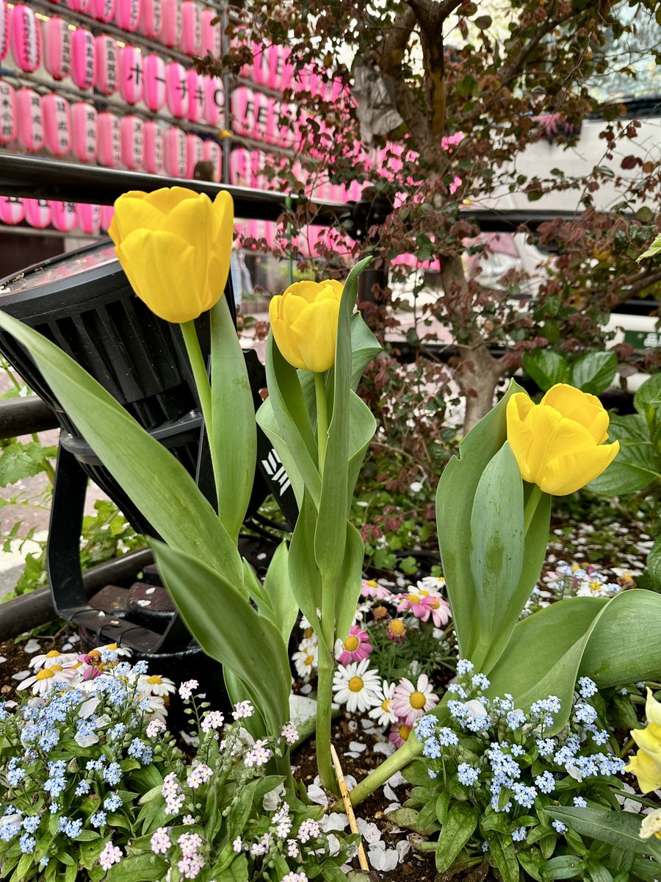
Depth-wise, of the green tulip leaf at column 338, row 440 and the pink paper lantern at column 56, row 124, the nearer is the green tulip leaf.
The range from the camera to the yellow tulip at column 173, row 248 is 16.2 in.
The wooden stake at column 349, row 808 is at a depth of 22.2 in.
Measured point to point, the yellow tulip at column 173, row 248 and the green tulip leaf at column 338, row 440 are 5.4 in apart.
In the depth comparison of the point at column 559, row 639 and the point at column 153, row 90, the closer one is the point at column 559, row 639.
